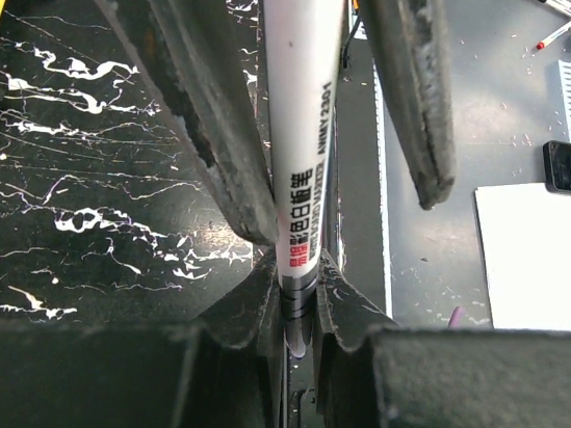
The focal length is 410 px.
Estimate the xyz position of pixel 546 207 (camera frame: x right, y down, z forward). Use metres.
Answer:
(0.386, -0.010, 0.578)

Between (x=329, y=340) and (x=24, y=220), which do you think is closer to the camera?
(x=329, y=340)

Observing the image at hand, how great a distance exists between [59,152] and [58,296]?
5.85 inches

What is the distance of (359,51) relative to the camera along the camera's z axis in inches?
21.35

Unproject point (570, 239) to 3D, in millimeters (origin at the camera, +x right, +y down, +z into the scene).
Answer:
(422, 38, 578)

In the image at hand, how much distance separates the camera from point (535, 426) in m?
0.029

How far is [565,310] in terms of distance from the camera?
1.812ft

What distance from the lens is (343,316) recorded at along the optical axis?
0.087 meters

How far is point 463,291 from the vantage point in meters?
0.519

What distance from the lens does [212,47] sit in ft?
0.197

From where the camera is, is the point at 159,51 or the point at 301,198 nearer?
the point at 159,51

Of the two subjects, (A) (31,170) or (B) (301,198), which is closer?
(B) (301,198)

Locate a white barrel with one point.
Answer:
(303, 129)

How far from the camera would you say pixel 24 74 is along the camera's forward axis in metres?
0.435

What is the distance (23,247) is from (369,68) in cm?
45.8

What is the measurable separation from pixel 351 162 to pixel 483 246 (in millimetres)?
217

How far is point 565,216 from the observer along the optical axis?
584 mm

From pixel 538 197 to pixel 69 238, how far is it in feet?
2.017
